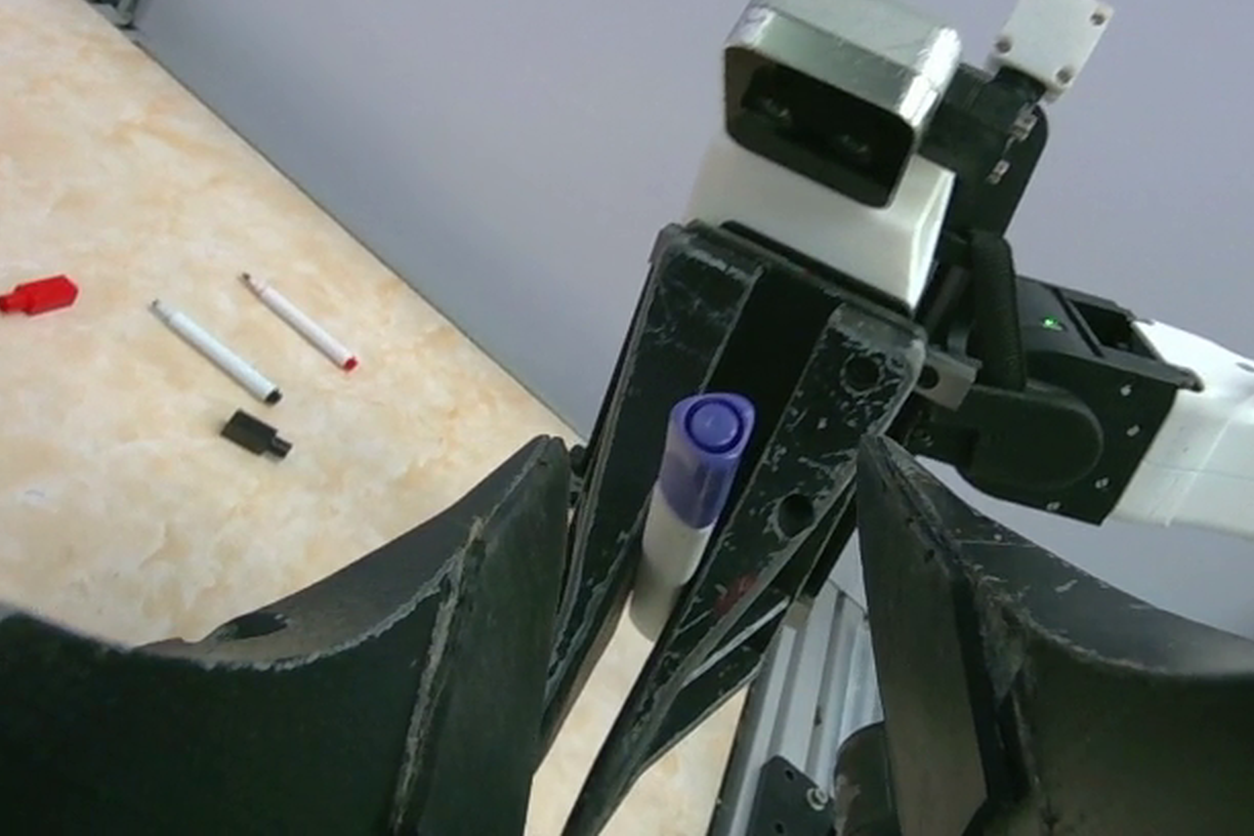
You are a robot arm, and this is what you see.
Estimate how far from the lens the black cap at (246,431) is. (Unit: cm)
approx. 45.6 centimetres
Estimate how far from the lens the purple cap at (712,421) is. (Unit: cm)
approx. 14.6 centimetres
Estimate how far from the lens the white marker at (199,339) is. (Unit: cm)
approx. 48.4 centimetres
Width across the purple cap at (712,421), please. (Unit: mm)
approx. 12 millimetres
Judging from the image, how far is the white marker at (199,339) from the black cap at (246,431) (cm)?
approx. 6.9 centimetres
